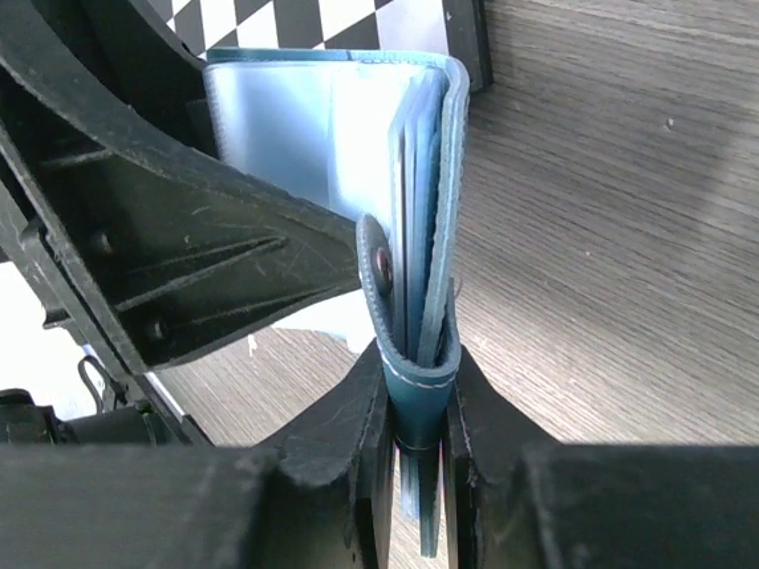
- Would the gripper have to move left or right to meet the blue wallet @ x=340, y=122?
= left
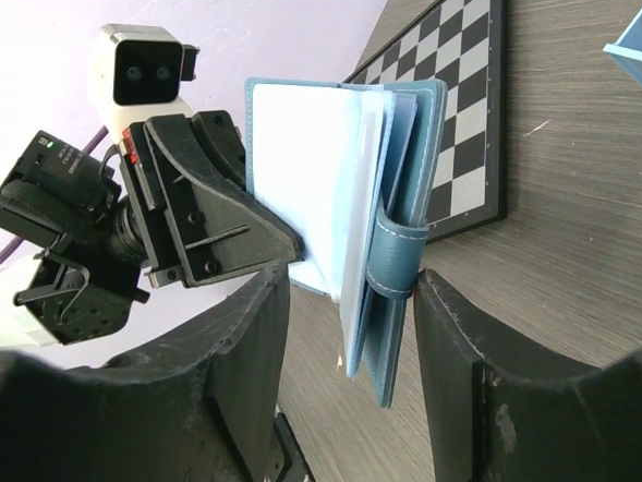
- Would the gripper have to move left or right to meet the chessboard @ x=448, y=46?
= right
